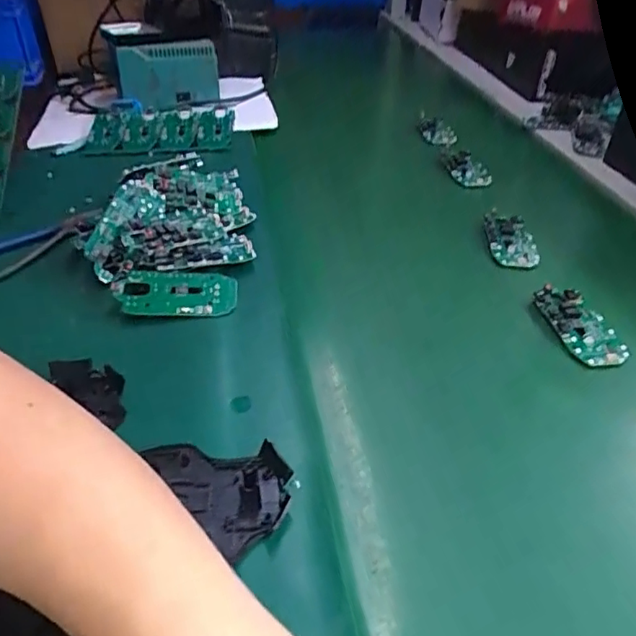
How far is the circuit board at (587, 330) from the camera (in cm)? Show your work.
Edge pixels: (544, 285), (613, 367)
Real size ≈ 8.6 cm
Size in the image = √((613 - 544)² + (367 - 285)²) = 107 px
Focal length ≈ 570 px
Distance = focal length × real size / size in the image = 570 × 8.6 / 107 = 45.8 cm
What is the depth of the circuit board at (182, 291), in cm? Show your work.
Edge pixels: (112, 293), (238, 296)
Real size ≈ 10.3 cm
Size in the image = √((238 - 112)² + (296 - 293)²) = 126 px
Distance = focal length × real size / size in the image = 570 × 10.3 / 126 = 46.6 cm
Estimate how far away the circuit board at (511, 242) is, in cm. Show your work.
Edge pixels: (515, 215), (515, 269)
Real size ≈ 5.4 cm
Size in the image = 269 - 215 = 54 px
Distance = focal length × real size / size in the image = 570 × 5.4 / 54 = 57.0 cm
